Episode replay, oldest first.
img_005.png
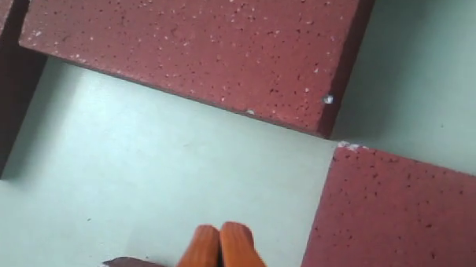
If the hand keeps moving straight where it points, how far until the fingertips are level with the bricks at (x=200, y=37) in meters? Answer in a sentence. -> Along the gripper's pointing direction, the bricks at (x=200, y=37) lie ahead of the fingertips by 0.148m.
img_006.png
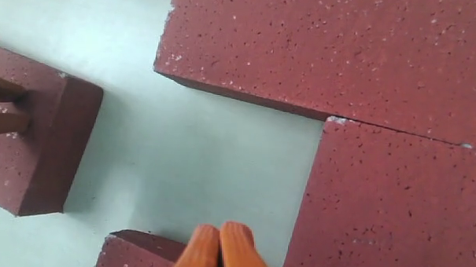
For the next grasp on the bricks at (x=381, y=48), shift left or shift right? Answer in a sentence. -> The bricks at (x=381, y=48) are positioned to the gripper's right.
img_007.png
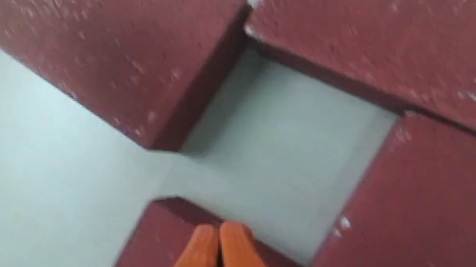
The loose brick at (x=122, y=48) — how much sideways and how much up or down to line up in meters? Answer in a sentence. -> Relative to where the gripper currently aims, the loose brick at (x=122, y=48) lies 0.062m to the left and 0.046m up.
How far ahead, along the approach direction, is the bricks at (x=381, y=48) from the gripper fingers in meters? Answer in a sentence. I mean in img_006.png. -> The approach-axis offset between the TCP and the bricks at (x=381, y=48) is 0.124m.
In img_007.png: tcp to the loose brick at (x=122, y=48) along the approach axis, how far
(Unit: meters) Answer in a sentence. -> The forward offset of the loose brick at (x=122, y=48) from the gripper's fingertips along the tool axis is 0.154m.
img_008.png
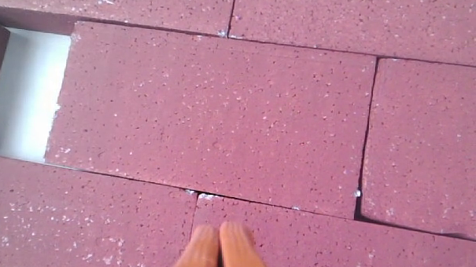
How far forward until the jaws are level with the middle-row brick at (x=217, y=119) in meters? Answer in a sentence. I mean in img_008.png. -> Depth-wise, along the approach, the middle-row brick at (x=217, y=119) lies in front of the fingers by 0.180m.
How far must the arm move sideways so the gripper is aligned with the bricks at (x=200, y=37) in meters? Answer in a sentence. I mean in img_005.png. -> The arm's lateral step to align the jaws with the bricks at (x=200, y=37) is 0.011m to the left.
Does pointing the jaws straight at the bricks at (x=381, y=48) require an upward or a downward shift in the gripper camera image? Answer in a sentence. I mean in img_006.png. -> Aiming the end effector at the bricks at (x=381, y=48) requires, in the camera image, a move up.
